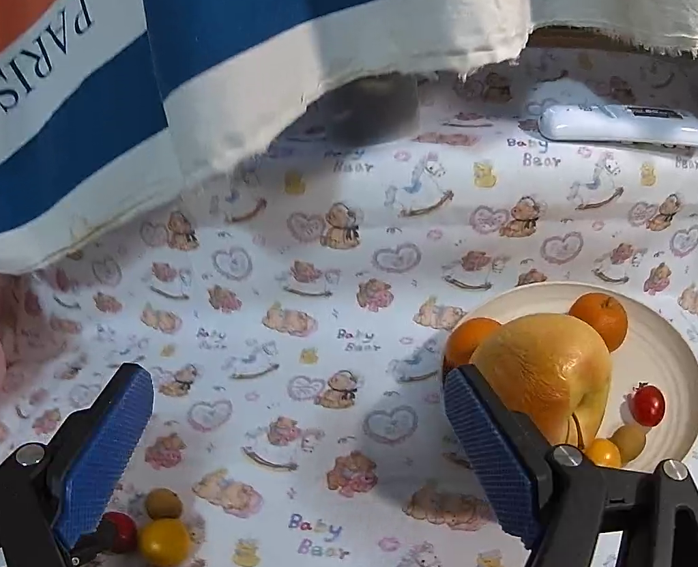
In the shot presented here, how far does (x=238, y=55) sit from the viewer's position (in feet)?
0.547

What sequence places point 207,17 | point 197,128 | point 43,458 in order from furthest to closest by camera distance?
1. point 197,128
2. point 207,17
3. point 43,458

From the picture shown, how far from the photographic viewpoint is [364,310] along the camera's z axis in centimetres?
35.2

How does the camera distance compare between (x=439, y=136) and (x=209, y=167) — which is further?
(x=439, y=136)

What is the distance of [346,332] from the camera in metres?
0.349

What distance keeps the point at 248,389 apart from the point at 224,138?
19.6cm

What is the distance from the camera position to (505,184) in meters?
0.264

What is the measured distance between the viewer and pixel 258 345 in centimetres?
34.9

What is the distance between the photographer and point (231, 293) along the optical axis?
352 millimetres

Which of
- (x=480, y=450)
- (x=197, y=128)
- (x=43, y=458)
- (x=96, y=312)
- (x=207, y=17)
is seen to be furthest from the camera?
(x=96, y=312)

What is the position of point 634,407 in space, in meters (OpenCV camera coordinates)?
(0.188, 0.083, 0.219)

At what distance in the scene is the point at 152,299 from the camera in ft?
1.217

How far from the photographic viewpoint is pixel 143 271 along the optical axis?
347 millimetres

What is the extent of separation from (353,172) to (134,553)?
289 mm

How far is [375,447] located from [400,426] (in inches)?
0.86

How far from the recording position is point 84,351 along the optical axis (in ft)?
1.186

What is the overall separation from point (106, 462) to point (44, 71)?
30.6 cm

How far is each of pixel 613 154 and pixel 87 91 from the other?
372 millimetres

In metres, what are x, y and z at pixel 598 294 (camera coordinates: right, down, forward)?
(0.186, 0.011, 0.272)

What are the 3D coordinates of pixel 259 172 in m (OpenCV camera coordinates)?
(-0.065, -0.081, 0.294)

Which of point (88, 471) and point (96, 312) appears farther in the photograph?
point (96, 312)

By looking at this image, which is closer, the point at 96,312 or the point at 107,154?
the point at 107,154

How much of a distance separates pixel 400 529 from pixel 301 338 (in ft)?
0.612
